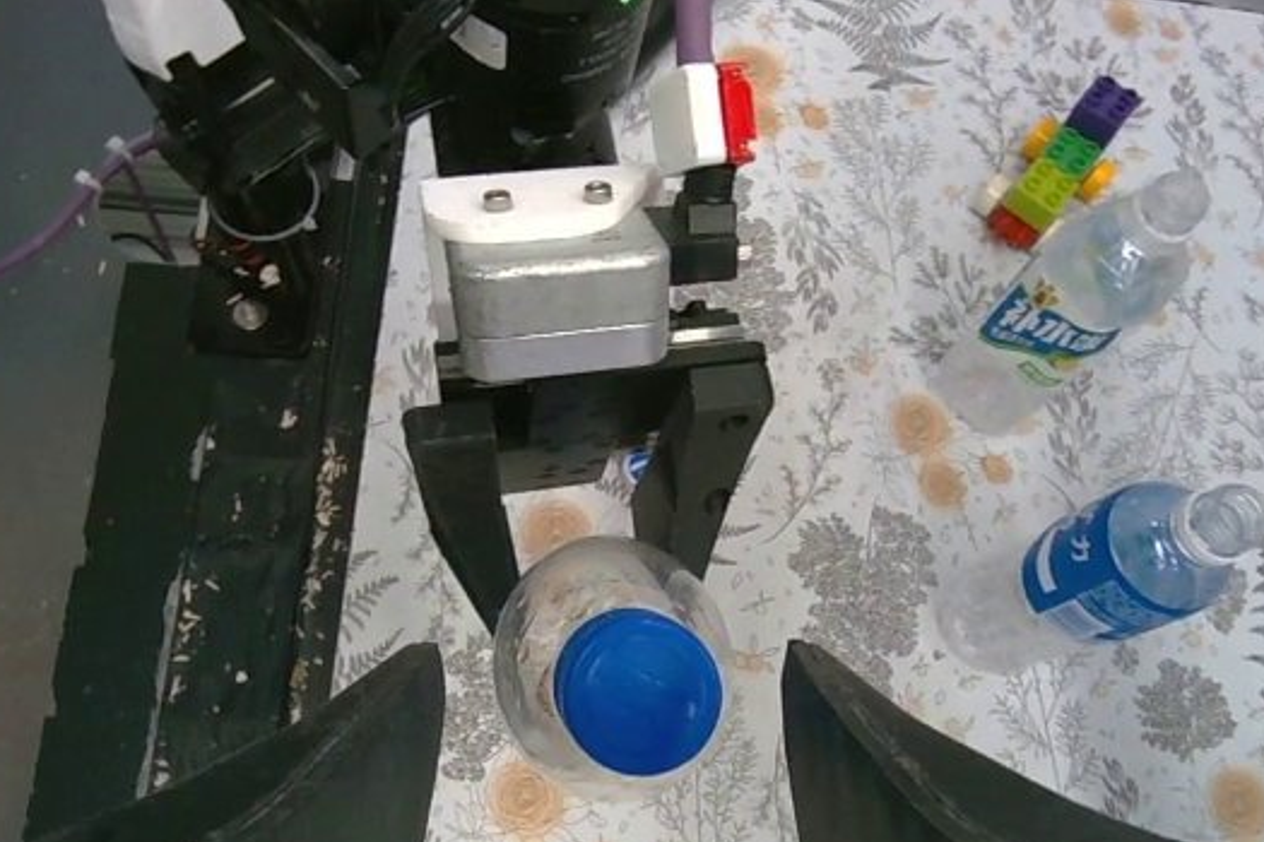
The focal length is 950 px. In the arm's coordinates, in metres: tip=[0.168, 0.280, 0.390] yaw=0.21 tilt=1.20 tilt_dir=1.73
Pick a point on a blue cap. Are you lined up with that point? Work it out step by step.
Blue cap: pixel (634, 682)
Going straight down, the gripper lands at: (597, 689)
Offset right in the image ~ 0.006 m
Offset up in the image ~ 0.002 m
Image right, in the arm's axes = (cos(yaw), sin(yaw)) = (cos(0.21), sin(0.21)) = (0.978, 0.208)
Image up, in the arm's axes = (-sin(yaw), cos(yaw)) = (-0.208, 0.978)
Move = offset right * image right + offset up * image up = 0.006 * (0.978, 0.208) + 0.002 * (-0.208, 0.978) = (0.005, 0.003) m
Goal = tip + move = (0.168, 0.280) + (0.005, 0.003) = (0.173, 0.283) m
Length of the move = sqrt(0.005**2 + 0.003**2) = 0.006 m
Lined up (within 0.02 m)? 0.006 < 0.02, so yes
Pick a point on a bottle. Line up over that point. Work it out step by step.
Bottle: pixel (1111, 268)
Going straight down, the gripper lands at: (597, 689)
Offset right in the image ~ 0.262 m
Offset up in the image ~ 0.238 m
Image right, in the arm's axes = (cos(yaw), sin(yaw)) = (cos(0.21), sin(0.21)) = (0.978, 0.208)
Image up, in the arm's axes = (-sin(yaw), cos(yaw)) = (-0.208, 0.978)
Move = offset right * image right + offset up * image up = 0.262 * (0.978, 0.208) + 0.238 * (-0.208, 0.978) = (0.207, 0.287) m
Goal = tip + move = (0.168, 0.280) + (0.207, 0.287) = (0.375, 0.567) m
Length of the move = sqrt(0.207**2 + 0.287**2) = 0.354 m
Lined up already (within 0.02 m)? 0.354 >= 0.02, so no
